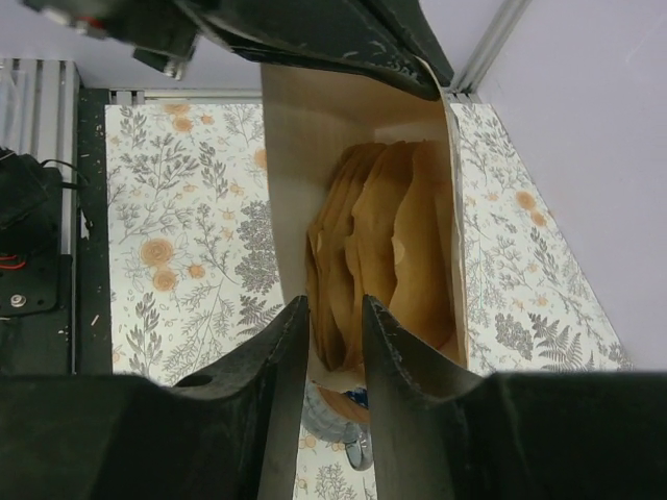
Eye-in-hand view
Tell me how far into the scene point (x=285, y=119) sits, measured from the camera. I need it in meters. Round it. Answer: Approximately 0.16 metres.
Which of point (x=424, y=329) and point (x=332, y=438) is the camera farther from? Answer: Point (x=332, y=438).
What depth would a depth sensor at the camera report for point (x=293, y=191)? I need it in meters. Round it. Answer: Approximately 0.17 metres.
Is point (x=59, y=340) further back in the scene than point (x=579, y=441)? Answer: Yes.
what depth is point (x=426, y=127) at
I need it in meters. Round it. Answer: Approximately 0.17 metres.
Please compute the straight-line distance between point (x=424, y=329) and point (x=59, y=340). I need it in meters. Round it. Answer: Approximately 0.45 metres.
